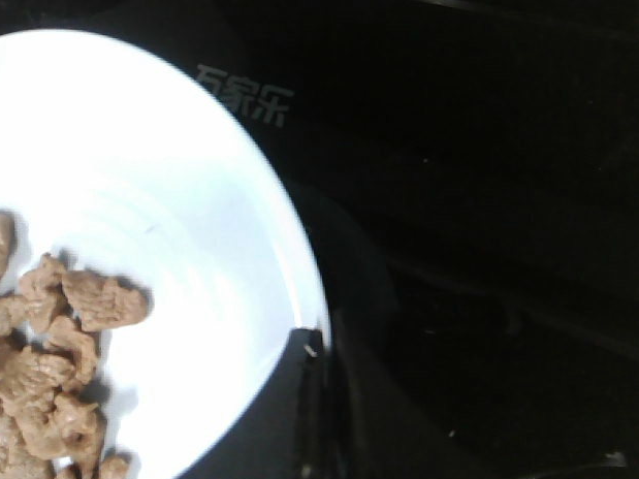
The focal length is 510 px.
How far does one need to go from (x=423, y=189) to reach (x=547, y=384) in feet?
0.236

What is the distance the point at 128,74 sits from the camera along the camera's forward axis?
0.127 metres

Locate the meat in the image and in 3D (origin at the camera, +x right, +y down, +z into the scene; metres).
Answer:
(52, 373), at (-0.077, 0.038, 0.148)

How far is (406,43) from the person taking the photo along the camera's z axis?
7.26 inches

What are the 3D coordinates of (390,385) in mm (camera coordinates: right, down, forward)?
(12, 25, 87)

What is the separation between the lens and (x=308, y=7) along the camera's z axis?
7.75 inches

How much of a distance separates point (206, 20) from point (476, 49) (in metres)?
0.109

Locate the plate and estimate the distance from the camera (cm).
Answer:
(176, 197), 13.9 cm

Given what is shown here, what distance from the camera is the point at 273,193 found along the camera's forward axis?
0.124 m

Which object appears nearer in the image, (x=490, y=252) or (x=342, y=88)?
(x=490, y=252)

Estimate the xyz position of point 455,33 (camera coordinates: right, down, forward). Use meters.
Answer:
(0.048, -0.073, 0.180)

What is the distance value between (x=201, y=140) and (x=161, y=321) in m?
0.054

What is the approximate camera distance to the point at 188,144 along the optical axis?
131mm

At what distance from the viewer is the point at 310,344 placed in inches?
4.06

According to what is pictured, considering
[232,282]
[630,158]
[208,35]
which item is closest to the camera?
[232,282]

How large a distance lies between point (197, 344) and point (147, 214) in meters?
0.039

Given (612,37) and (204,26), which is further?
(204,26)

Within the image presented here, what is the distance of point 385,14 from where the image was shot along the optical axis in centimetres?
18.8

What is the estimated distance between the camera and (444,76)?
0.588 ft
